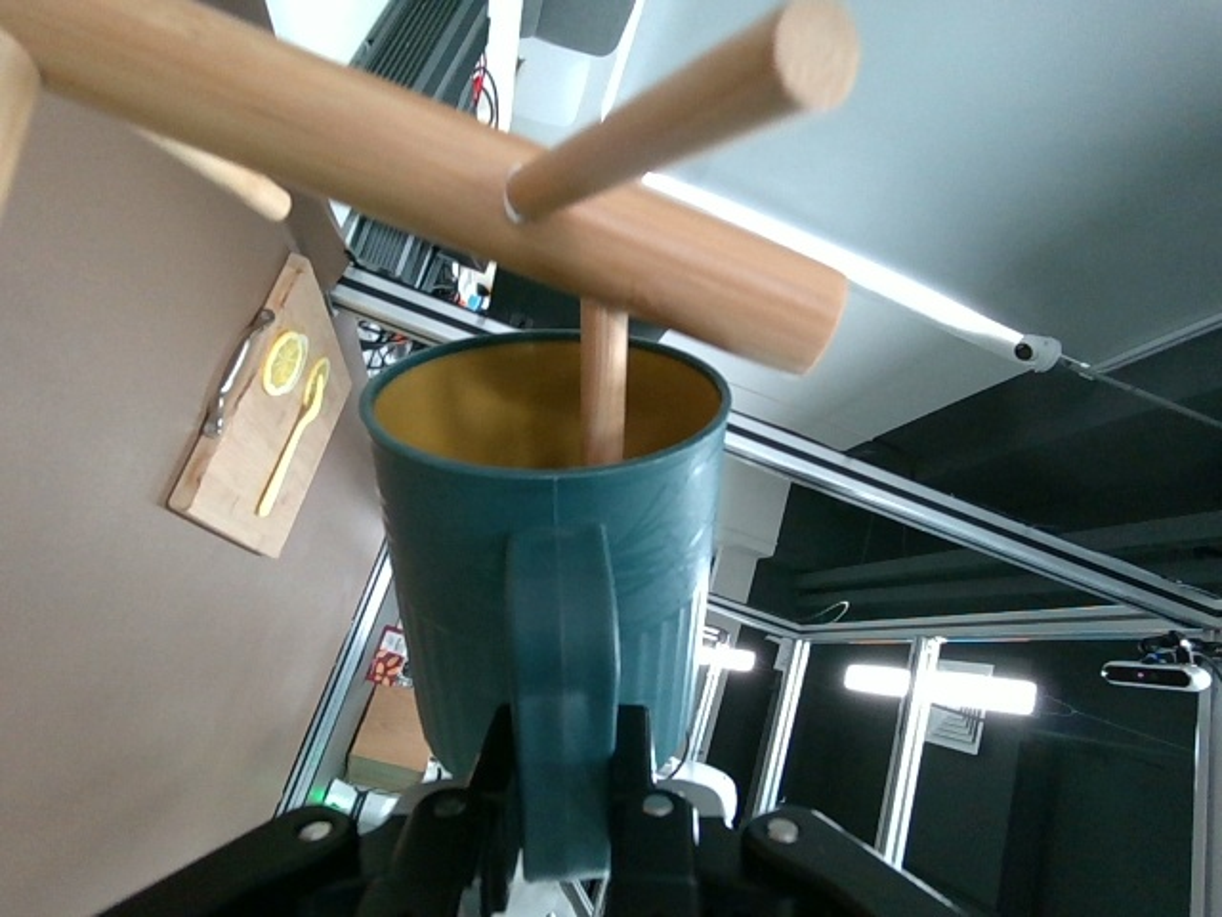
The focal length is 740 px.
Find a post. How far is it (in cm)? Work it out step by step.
Position in the image: (422, 184)
Edges: (393, 224), (441, 107)
Apparent size = √((441 − 393)² + (224 − 107)²) = 126 px
Real size ≈ 2.2 cm
Distance from the camera = focal length × real size / apparent size = 740 × 2.2 / 126 = 12.9 cm
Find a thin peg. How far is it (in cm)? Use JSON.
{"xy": [606, 383], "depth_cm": 15.6}
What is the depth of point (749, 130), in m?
0.07
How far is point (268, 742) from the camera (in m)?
1.35
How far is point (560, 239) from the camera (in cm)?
13.4
